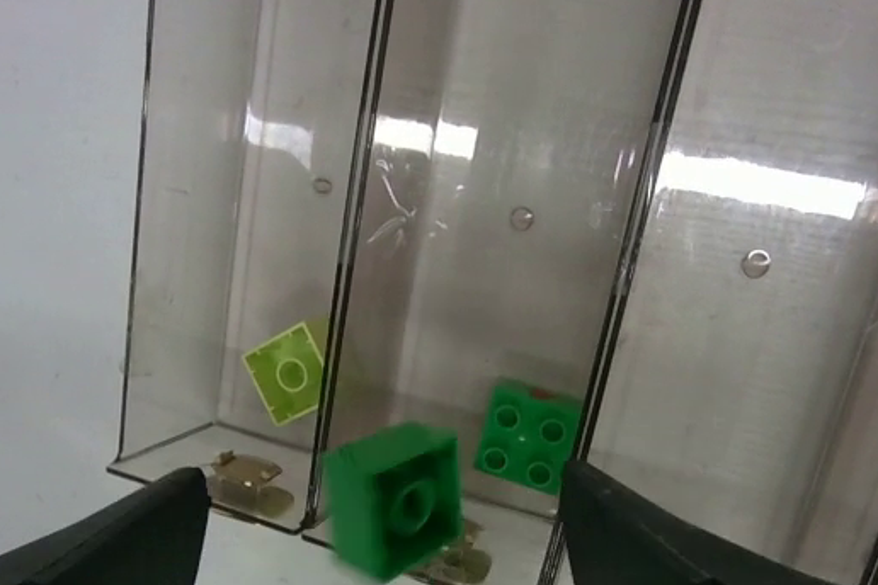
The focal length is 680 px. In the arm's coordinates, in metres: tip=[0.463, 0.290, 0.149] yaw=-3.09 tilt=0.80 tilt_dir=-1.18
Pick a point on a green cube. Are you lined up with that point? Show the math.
Green cube: at (526, 446)
Where the gripper would land if lowered straight down: (426, 447)
Error right in the image: about 0.016 m
Error up in the image: about -0.012 m
Image right, in the arm's axes = (cos(yaw), sin(yaw)) = (cos(-3.09), sin(-3.09)) = (-0.999, -0.052)
Image up, in the arm's axes = (-sin(yaw), cos(yaw)) = (0.052, -0.999)
Move = error right * image right + error up * image up = 0.016 * (-0.999, -0.052) + (-0.012) * (0.052, -0.999) = (-0.017, 0.011) m
Goal = tip + move = (0.463, 0.290) + (-0.017, 0.011) = (0.446, 0.301) m
Distance to move = sqrt((-0.017)^2 + 0.011^2) = 0.02025 m
Lined up (within 0.02 m)? 0.02025 >= 0.02, so no
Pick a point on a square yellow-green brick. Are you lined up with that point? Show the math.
Square yellow-green brick: at (285, 368)
Where the gripper would land if lowered straight down: (426, 447)
Error right in the image: about -0.075 m
Error up in the image: about 0.014 m
Image right, in the arm's axes = (cos(yaw), sin(yaw)) = (cos(-3.09), sin(-3.09)) = (-0.999, -0.052)
Image up, in the arm's axes = (-sin(yaw), cos(yaw)) = (0.052, -0.999)
Move = error right * image right + error up * image up = -0.075 * (-0.999, -0.052) + 0.014 * (0.052, -0.999) = (0.076, -0.010) m
Goal = tip + move = (0.463, 0.290) + (0.076, -0.010) = (0.539, 0.280) m
Distance to move = sqrt(0.076^2 + (-0.010)^2) = 0.077 m
Lined up (within 0.02 m)? 0.077 >= 0.02, so no
